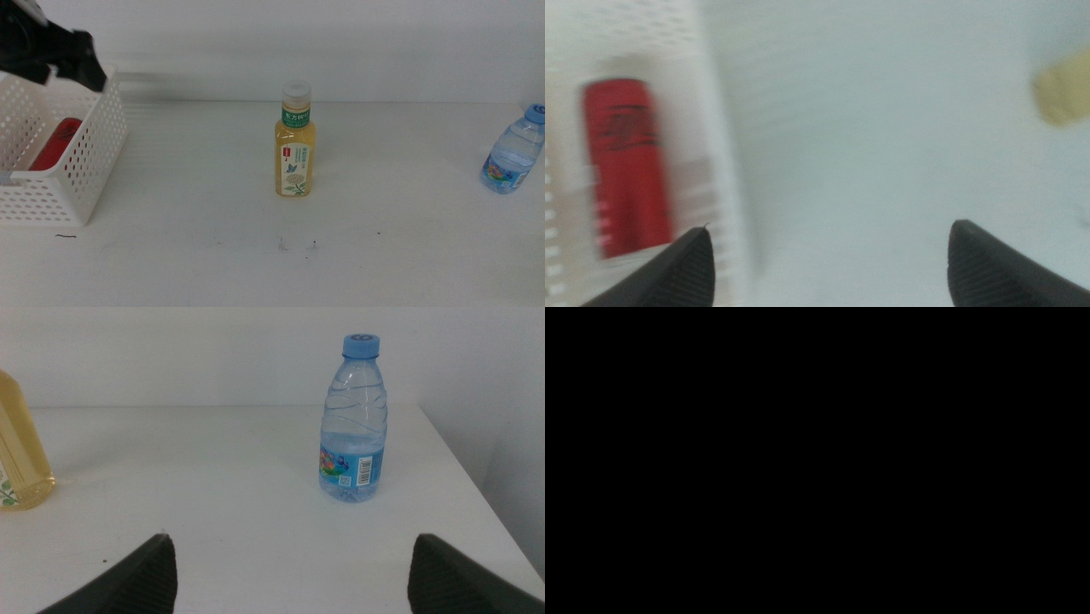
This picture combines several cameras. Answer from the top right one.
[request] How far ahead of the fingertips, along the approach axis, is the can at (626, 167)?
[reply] 18.8 centimeters
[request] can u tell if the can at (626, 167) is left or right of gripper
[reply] Left
